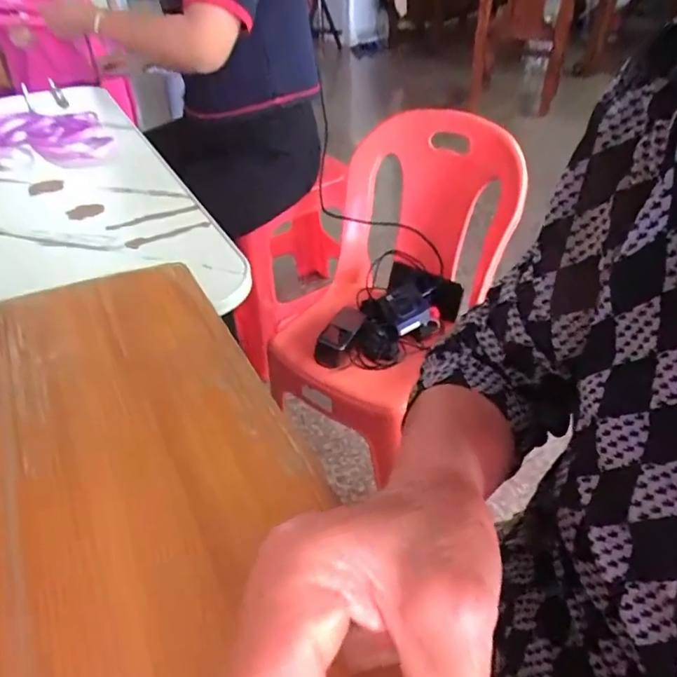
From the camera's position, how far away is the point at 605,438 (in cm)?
23.5

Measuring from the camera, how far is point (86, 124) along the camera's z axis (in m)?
0.82

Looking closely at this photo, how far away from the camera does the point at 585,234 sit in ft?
0.84

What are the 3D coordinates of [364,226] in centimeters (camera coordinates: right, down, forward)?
(5.2, -22.2, 106.5)

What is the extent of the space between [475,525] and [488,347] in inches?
6.58

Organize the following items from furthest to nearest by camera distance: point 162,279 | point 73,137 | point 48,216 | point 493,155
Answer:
point 493,155 → point 73,137 → point 48,216 → point 162,279

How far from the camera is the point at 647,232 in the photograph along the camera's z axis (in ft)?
0.69

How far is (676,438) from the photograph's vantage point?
216mm

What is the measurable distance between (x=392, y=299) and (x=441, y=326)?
0.10m

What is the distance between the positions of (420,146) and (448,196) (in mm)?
105

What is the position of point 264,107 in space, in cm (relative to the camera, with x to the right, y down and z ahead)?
(-14.2, -44.4, 103.3)

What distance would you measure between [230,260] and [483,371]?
11.95 inches

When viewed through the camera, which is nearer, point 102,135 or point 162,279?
point 162,279

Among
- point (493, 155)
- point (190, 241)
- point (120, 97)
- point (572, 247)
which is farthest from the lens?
point (120, 97)

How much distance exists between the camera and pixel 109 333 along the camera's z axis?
365 millimetres

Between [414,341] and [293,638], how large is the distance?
89.3 centimetres

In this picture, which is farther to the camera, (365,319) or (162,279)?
(365,319)

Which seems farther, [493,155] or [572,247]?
[493,155]

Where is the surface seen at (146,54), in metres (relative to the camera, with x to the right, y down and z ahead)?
(-0.422, -0.626, 1.183)

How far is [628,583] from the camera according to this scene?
22.1 cm

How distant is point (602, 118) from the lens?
239mm

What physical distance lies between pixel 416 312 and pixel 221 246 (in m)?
0.53

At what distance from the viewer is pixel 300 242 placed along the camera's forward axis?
5.453 ft
